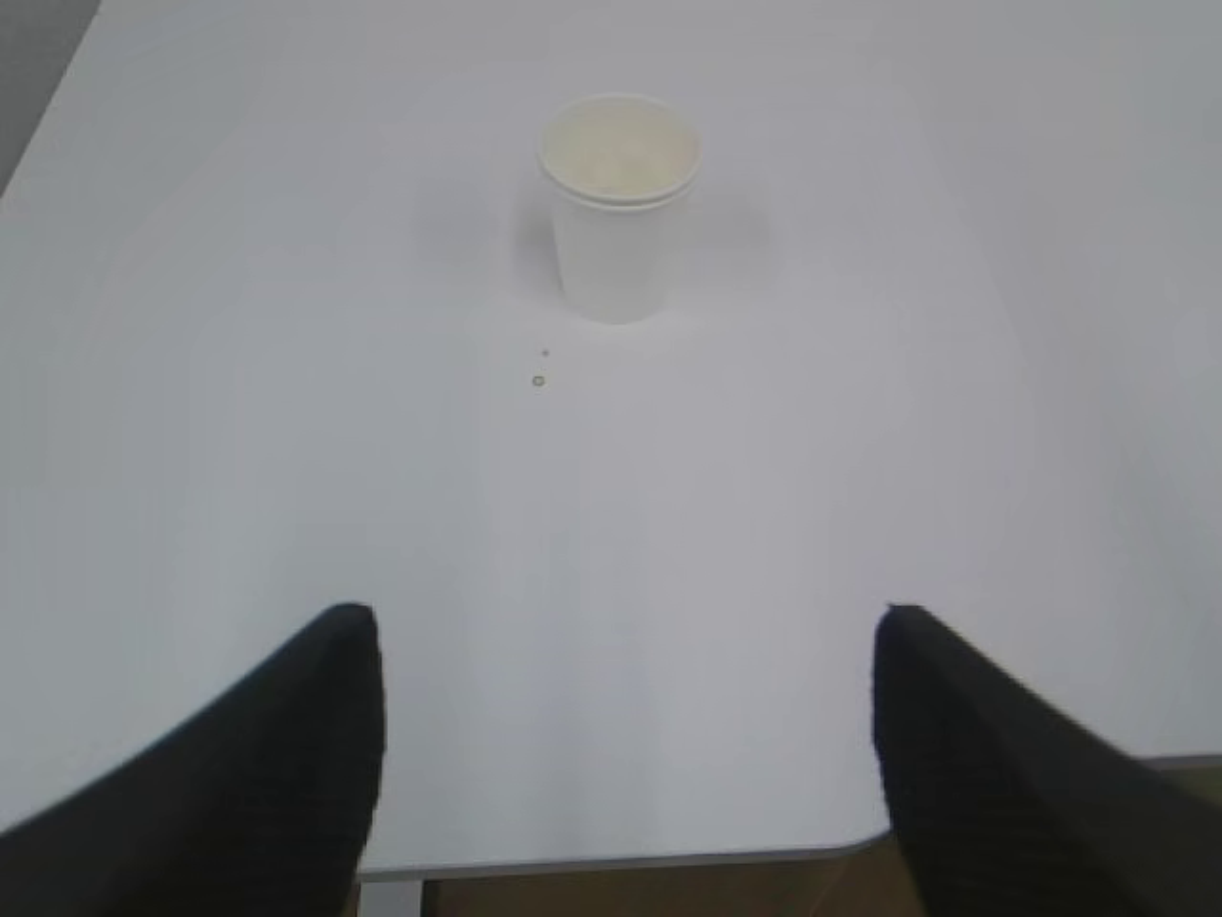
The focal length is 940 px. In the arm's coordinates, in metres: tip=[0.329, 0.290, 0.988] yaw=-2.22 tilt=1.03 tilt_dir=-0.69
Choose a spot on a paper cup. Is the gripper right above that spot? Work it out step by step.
Paper cup: at (619, 207)
Where the gripper would land: below the picture
Offset right in the picture: about 0.011 m
Offset up in the picture: about 0.285 m
Picture right, in the arm's axes = (cos(yaw), sin(yaw)) = (cos(-2.22), sin(-2.22)) = (-0.605, -0.797)
Picture up, in the arm's axes = (-sin(yaw), cos(yaw)) = (0.797, -0.605)
Move = offset right * picture right + offset up * picture up = 0.011 * (-0.605, -0.797) + 0.285 * (0.797, -0.605) = (0.220, -0.181) m
Goal = tip + move = (0.329, 0.290) + (0.220, -0.181) = (0.549, 0.109) m
Distance to move = sqrt(0.220^2 + (-0.181)^2) = 0.285 m
Lined up (within 0.02 m)? 0.285 >= 0.02, so no
